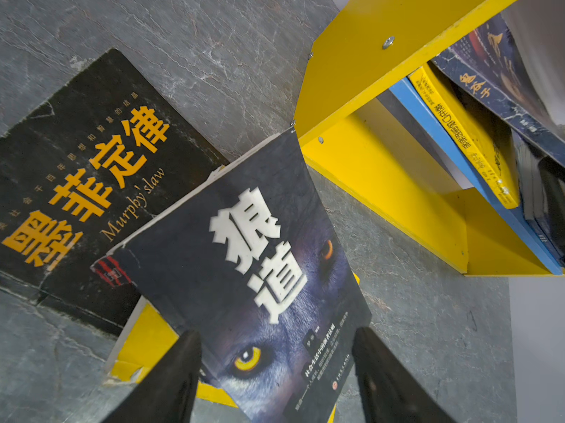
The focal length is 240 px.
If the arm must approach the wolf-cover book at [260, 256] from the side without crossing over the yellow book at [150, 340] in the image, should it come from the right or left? right
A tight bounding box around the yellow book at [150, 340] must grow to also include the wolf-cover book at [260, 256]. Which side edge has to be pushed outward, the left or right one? right
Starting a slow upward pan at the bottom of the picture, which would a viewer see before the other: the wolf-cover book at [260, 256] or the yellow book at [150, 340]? the yellow book
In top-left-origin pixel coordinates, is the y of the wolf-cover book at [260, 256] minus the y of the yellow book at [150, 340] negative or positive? negative
